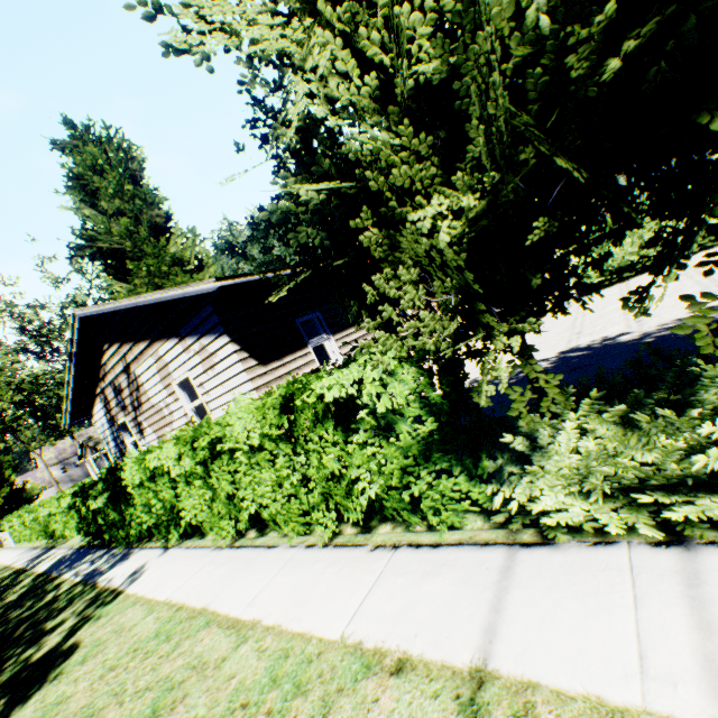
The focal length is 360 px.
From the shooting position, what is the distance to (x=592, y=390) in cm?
296

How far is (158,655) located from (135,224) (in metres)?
21.2

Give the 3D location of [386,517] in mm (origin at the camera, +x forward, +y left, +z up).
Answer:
(4984, -382, -2204)

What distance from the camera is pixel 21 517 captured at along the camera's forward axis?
21.0 m

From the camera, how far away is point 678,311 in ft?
23.8

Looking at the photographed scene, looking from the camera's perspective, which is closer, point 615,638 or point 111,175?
point 615,638

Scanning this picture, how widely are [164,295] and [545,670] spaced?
27.0 ft

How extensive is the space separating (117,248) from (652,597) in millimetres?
24251

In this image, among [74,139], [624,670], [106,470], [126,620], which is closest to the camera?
[624,670]

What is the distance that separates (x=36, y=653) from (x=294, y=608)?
5.61 metres

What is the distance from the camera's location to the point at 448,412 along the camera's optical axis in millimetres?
3725

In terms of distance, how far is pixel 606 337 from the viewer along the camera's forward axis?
787 cm

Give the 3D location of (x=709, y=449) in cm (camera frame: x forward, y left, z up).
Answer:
(229, -224, -58)

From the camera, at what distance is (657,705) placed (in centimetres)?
178

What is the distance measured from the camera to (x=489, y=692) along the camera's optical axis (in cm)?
219

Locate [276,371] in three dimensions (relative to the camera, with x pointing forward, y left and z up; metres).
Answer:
(8.40, 1.93, -0.30)

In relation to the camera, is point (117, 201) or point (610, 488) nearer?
point (610, 488)

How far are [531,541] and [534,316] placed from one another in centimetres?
201

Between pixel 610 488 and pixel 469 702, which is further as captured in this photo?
pixel 610 488

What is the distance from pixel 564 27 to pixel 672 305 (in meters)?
8.19

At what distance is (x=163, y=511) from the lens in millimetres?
8383

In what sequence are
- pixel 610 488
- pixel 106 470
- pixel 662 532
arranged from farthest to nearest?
1. pixel 106 470
2. pixel 610 488
3. pixel 662 532

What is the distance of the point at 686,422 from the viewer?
2381 mm
